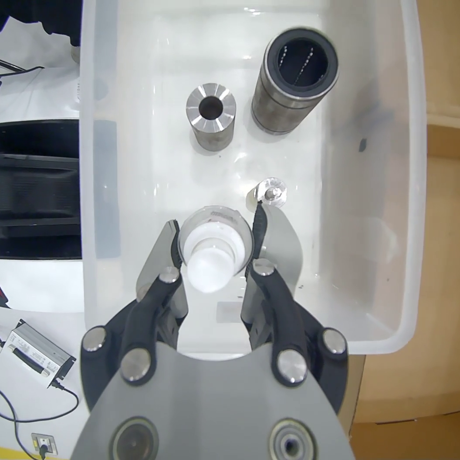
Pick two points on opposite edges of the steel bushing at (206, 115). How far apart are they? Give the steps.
Physical size ≈ 3.6 cm
Edge pixels: (186, 113), (234, 119)
Size in pixels = sqrt((234 - 186)^2 + (119 - 113)^2) = 48 px
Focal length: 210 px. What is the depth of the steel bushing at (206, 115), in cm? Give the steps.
Distance from the camera = focal length * physical size / size in pixels = 210 * 3.6 / 48 = 15.8 cm
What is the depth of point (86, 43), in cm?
10.9
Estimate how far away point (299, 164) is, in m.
0.205
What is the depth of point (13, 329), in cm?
71.5
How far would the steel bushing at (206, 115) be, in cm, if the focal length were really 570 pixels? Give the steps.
Distance from the camera = focal length * physical size / size in pixels = 570 * 3.6 / 48 = 42.8 cm
